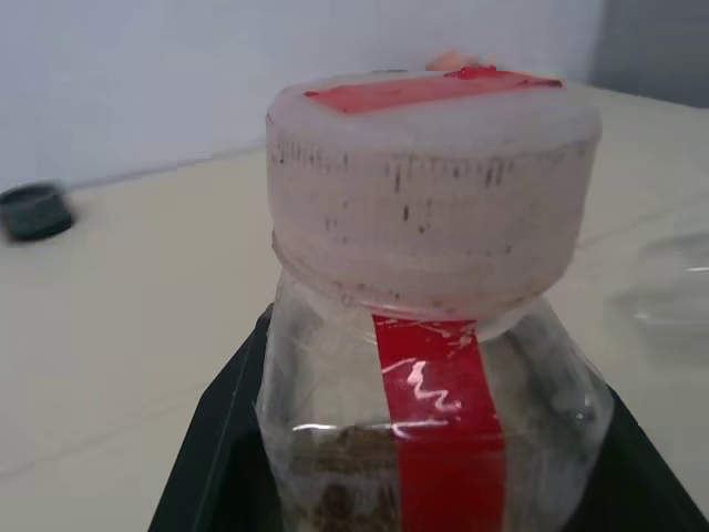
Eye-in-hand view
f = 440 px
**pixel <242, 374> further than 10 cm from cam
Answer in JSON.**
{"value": false}

